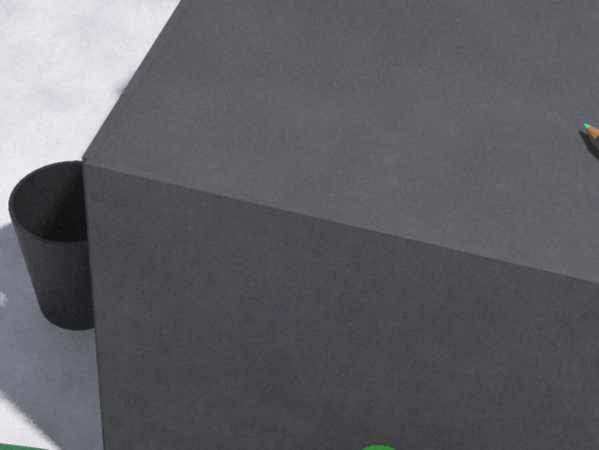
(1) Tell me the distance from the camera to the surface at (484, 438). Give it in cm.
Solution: Close to 61.7 centimetres.
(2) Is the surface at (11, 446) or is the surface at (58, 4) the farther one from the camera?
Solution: The surface at (58, 4), I'd say.
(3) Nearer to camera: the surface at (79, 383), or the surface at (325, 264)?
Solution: Closer: the surface at (325, 264)
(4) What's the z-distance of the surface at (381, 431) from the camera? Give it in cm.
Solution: Close to 63.5 centimetres.
